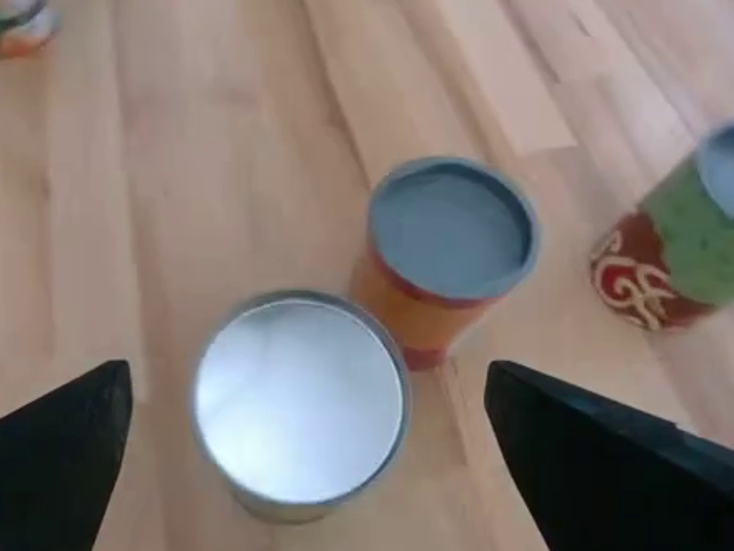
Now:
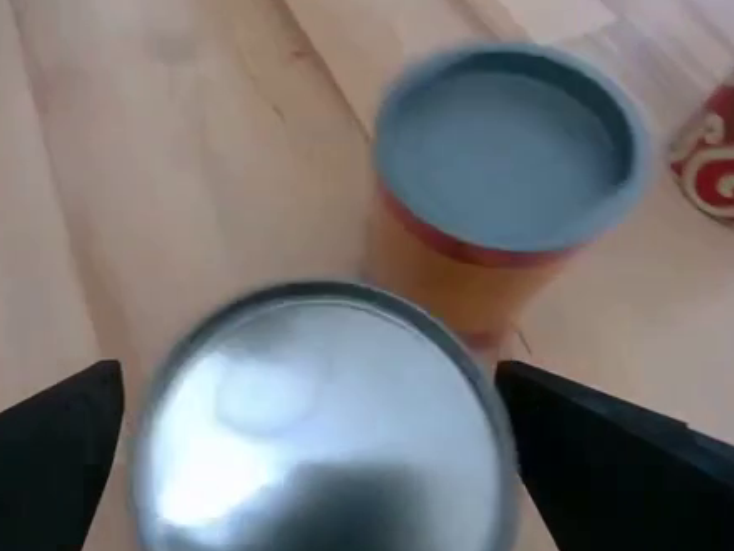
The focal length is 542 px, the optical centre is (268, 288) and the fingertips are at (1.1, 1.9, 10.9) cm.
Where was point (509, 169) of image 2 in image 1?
[453, 242]
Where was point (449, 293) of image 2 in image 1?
[403, 318]
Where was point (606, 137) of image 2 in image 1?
[516, 230]
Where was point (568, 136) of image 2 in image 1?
[495, 226]
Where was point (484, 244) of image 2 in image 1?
[427, 289]
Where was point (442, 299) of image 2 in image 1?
[399, 322]
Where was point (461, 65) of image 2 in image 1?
[431, 169]
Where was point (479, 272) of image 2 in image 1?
[423, 308]
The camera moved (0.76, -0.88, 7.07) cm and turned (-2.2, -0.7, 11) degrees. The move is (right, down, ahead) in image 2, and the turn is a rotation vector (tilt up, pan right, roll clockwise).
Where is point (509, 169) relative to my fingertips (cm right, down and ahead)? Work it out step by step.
Match in image 1: (453, 242)
Lens distortion: small
With the camera's turn undone = (453, 242) rotated by (2.2, 0.7, -11) degrees = (447, 185)
Shift in x = 447 − 509 = -62 px
Pixels from centre = 447 − 268 = 179 px
Depth = (focal length × move right − pixels from centre × move ahead) / shift = (542 × 0.76 − 179 × 7.07) / (-62) = (411.92 − 1265.53) / (-62) = -853.61 / (-62) = 13.8 cm
Right of the camera = (x − centre x) × depth / focal length = (509 − 268) × 13.8 / 542 = 6.1 cm
Down from the camera = (y − centre y) × depth / focal length = (169 − 288) × 13.8 / 542 = -3.0 cm
From the fingertips = (right, down, depth) − fingertips = (6.1, -3.0, 13.8) − (1.1, 1.9, 10.9) = (5.0, -4.9, 2.9) cm
Between the fingers? no
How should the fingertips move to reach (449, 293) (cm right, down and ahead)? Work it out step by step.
Match in image 1: (403, 318)
Lens distortion: small
With the camera's turn undone = (403, 318) rotated by (2.2, 0.7, -11) degrees = (411, 270)
Shift in x = 411 − 449 = -38 px
Pixels from centre = 411 − 268 = 143 px
Depth = (focal length × move right − pixels from centre × move ahead) / shift = (542 × 0.76 − 143 × 7.07) / (-38) = (411.92 − 1011.01) / (-38) = -599.09 / (-38) = 15.8 cm
Right of the camera = (x − centre x) × depth / focal length = (449 − 268) × 15.8 / 542 = 5.3 cm
Down from the camera = (y − centre y) × depth / focal length = (293 − 288) × 15.8 / 542 = 0.1 cm
From the fingertips = (right, down, depth) − fingertips = (5.3, 0.1, 15.8) − (1.1, 1.9, 10.9) = (4.2, -1.8, 4.9) cm
Between the fingers? no
